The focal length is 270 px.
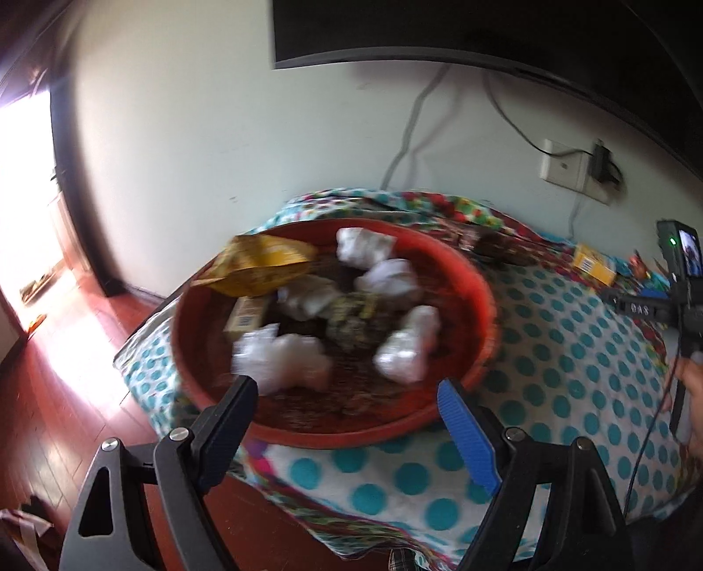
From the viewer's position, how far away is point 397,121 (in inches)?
16.98

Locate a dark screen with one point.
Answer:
(483, 34)

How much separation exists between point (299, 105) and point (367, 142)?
0.177 meters

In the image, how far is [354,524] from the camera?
211mm

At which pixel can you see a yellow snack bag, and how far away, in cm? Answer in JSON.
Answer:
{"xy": [259, 265], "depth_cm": 24.3}

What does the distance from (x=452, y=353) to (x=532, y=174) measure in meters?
0.429

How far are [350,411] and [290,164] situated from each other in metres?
0.562

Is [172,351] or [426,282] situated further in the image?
[426,282]

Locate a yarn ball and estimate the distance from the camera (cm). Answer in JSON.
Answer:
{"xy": [351, 318], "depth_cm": 23.3}

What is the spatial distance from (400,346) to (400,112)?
45.6 centimetres

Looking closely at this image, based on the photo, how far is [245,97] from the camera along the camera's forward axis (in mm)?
471

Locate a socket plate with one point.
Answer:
(564, 169)

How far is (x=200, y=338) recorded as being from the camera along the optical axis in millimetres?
253

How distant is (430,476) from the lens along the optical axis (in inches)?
6.06

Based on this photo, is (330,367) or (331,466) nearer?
(331,466)

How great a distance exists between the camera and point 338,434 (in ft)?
0.473

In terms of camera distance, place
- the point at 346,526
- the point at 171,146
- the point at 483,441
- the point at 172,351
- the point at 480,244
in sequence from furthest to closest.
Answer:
the point at 171,146 → the point at 480,244 → the point at 346,526 → the point at 172,351 → the point at 483,441

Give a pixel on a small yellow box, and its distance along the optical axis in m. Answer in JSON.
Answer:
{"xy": [246, 316], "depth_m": 0.238}

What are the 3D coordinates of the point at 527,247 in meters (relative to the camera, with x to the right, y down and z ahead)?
(0.324, -0.102, 0.403)

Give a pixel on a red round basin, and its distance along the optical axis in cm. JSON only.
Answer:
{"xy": [472, 302], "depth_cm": 27.3}

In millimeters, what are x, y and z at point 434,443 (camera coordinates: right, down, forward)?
(64, 103, 174)

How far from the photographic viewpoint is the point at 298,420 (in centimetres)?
19.0

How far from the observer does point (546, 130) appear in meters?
0.324
